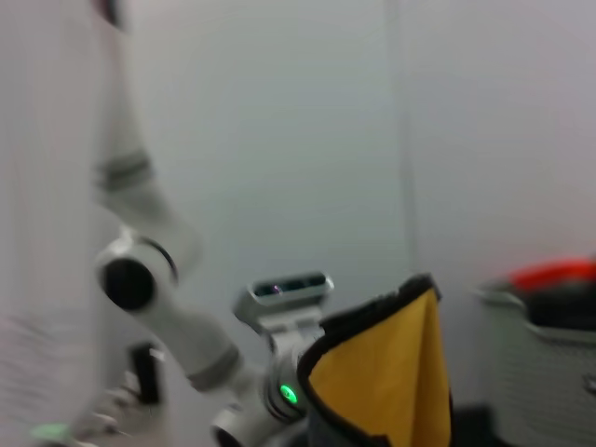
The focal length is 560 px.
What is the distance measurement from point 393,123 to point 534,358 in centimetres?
37.3

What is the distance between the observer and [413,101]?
0.832 metres

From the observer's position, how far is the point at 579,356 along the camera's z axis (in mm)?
643

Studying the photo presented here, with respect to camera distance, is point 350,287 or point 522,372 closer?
point 522,372

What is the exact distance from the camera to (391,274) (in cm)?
85.1

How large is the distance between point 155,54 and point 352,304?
46.2 centimetres

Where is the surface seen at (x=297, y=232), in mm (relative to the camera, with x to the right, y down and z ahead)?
(-10, 11, 838)

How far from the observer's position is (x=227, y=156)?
2.707 feet

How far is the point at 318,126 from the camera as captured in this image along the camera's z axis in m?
0.829

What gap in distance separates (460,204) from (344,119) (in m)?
0.216

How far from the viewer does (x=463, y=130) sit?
2.751 ft

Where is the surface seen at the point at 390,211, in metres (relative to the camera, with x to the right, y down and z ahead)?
(0.129, -0.020, 0.845)

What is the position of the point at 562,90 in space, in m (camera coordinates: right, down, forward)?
(0.378, -0.197, 0.836)

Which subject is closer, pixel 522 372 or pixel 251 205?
pixel 522 372

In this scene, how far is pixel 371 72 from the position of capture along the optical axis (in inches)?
32.51

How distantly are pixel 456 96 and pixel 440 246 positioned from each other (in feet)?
0.732

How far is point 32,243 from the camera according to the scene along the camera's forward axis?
0.804 metres

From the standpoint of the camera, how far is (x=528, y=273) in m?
0.847

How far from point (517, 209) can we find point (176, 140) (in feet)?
1.692

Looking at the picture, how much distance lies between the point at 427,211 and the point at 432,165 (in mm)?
70
